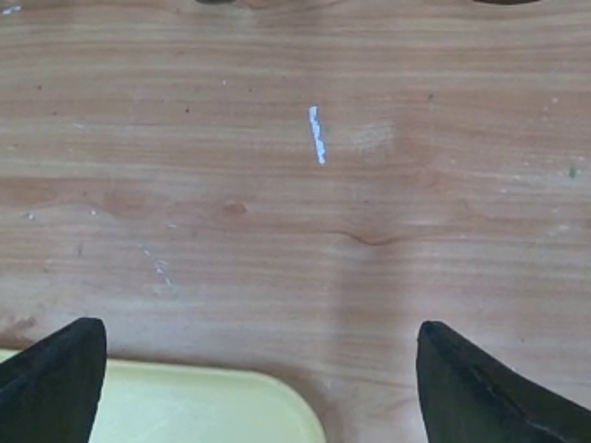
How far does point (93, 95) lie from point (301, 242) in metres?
0.12

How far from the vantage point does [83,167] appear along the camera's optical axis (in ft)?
0.98

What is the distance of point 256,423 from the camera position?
272 mm

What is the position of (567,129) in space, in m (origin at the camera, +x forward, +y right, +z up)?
(0.282, 0.114, 0.038)

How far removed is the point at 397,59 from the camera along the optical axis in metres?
0.29

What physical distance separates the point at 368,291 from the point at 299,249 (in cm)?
3.4

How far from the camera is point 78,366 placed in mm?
130

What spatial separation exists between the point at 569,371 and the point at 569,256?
47 mm

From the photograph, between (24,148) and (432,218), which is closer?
(432,218)

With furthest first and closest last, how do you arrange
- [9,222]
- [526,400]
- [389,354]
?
[9,222] → [389,354] → [526,400]

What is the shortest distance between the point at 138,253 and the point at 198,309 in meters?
0.04

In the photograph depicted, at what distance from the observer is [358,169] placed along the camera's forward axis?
0.943 feet

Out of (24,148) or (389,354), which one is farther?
(24,148)

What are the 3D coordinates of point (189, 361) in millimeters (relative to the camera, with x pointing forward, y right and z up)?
(282, -45, -60)

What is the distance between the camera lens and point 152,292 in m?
0.29

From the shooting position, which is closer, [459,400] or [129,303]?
[459,400]

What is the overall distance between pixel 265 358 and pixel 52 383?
16.9 centimetres

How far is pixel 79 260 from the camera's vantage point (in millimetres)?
293

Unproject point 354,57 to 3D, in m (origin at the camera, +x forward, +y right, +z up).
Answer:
(0.295, 0.026, 0.071)

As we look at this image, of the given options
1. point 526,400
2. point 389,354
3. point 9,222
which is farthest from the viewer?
point 9,222

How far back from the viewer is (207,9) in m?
0.30

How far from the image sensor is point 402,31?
0.29 m

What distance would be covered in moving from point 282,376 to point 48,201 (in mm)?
130
